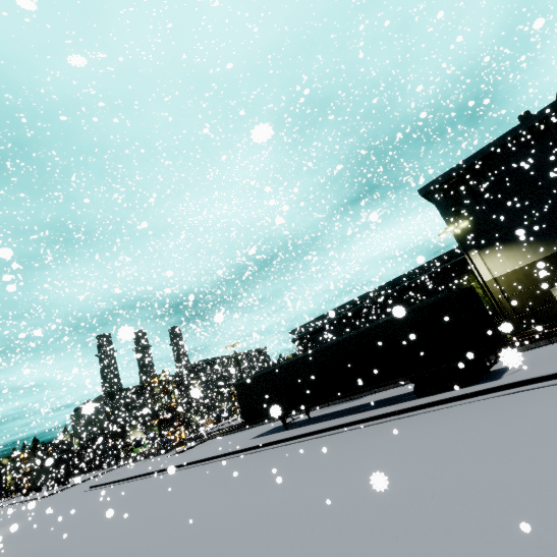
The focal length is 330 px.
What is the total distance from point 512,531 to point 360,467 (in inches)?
197

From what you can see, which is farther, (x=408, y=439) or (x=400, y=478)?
(x=408, y=439)

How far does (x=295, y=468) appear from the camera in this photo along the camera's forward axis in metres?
11.1

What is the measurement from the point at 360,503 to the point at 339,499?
0.75 metres

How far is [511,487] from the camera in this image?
528 cm

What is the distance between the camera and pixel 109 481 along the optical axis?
91.5 ft

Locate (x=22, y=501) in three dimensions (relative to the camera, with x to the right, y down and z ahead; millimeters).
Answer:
(-36748, 32097, 46289)

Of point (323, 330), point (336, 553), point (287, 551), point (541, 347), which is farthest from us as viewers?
point (323, 330)

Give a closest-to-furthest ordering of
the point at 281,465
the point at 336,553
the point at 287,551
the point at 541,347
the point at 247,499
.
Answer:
1. the point at 336,553
2. the point at 287,551
3. the point at 247,499
4. the point at 281,465
5. the point at 541,347

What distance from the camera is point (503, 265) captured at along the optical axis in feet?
95.8

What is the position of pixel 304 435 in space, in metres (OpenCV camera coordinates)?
(1.27, 7.68, 16.03)

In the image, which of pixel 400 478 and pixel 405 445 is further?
pixel 405 445

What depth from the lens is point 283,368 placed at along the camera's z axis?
64.0 feet

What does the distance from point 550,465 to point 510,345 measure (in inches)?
707

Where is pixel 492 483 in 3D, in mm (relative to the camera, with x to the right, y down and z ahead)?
(3585, 3448, 5610)

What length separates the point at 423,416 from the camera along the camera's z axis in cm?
1200

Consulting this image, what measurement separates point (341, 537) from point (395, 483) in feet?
6.62

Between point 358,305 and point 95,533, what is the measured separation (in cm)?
4023

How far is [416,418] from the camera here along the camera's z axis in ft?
39.9

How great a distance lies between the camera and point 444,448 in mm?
8056

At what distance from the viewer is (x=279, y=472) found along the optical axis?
1135 cm

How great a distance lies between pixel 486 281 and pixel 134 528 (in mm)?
30989

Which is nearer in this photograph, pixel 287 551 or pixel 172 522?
pixel 287 551
